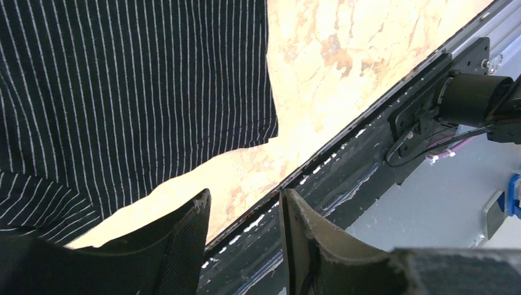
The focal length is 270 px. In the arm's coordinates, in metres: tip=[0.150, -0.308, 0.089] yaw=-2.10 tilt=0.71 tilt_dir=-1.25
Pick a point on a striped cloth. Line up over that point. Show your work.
Striped cloth: at (136, 88)
Where the gripper would land: (207, 155)
Error right in the image: about -0.045 m
Error up in the image: about 0.055 m
Image right, in the arm's axes = (cos(yaw), sin(yaw)) = (cos(-2.10), sin(-2.10)) = (-0.505, -0.863)
Image up, in the arm's axes = (-sin(yaw), cos(yaw)) = (0.863, -0.505)
Move = error right * image right + error up * image up = -0.045 * (-0.505, -0.863) + 0.055 * (0.863, -0.505) = (0.070, 0.011) m
Target = tip + move = (0.150, -0.308) + (0.070, 0.011) = (0.220, -0.297) m
Distance to move = sqrt(0.070^2 + 0.011^2) = 0.071 m
Lined up to begin with (within 0.02 m)? 0.071 >= 0.02, so no
